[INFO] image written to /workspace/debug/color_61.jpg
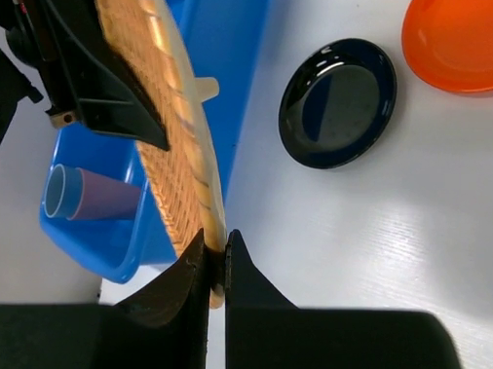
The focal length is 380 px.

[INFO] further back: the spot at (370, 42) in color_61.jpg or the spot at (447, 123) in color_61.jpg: The spot at (370, 42) in color_61.jpg
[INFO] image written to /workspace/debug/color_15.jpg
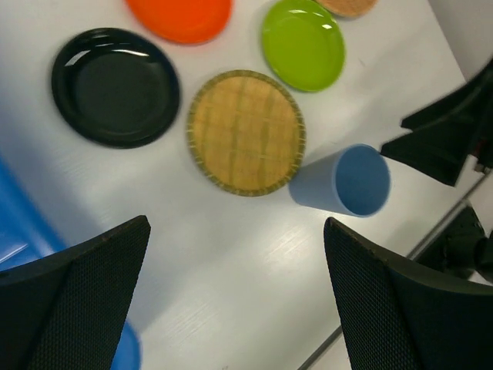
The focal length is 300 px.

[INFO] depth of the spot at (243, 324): 0.42 metres
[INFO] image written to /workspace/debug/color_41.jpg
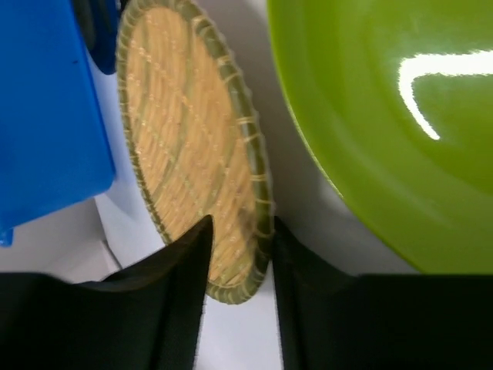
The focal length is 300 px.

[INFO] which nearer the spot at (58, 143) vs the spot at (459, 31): The spot at (459, 31)
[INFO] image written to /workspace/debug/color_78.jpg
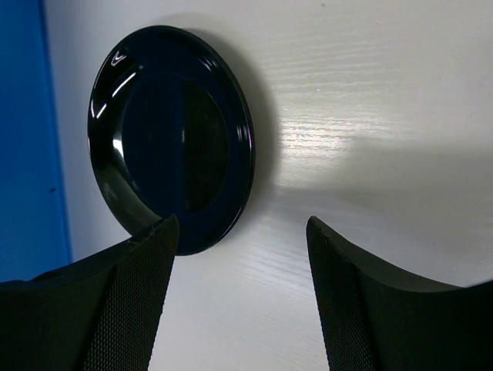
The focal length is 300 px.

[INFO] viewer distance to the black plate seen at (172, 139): 0.21 metres
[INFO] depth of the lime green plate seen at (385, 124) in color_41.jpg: 0.08 metres
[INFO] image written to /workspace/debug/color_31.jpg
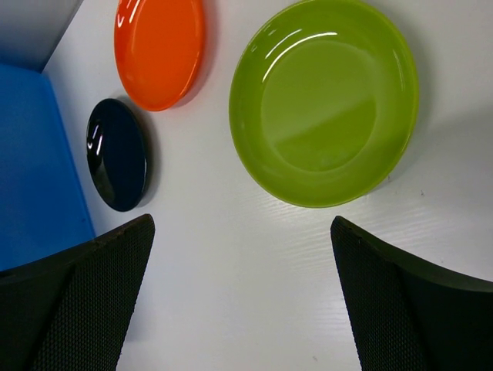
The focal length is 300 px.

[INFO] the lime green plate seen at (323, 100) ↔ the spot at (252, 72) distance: 0.07 metres
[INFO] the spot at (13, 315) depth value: 0.06 metres
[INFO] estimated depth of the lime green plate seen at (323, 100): 0.23 metres
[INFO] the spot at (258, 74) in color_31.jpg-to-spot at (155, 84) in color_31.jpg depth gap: 0.09 metres
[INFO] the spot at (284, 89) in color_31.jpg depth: 0.24 metres
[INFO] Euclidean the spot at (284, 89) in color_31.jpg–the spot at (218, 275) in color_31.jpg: 0.21 metres
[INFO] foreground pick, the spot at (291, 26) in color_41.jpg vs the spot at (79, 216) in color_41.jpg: The spot at (291, 26) in color_41.jpg
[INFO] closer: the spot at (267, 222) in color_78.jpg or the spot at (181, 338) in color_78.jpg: The spot at (267, 222) in color_78.jpg
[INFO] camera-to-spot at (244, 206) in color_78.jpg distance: 0.18 metres
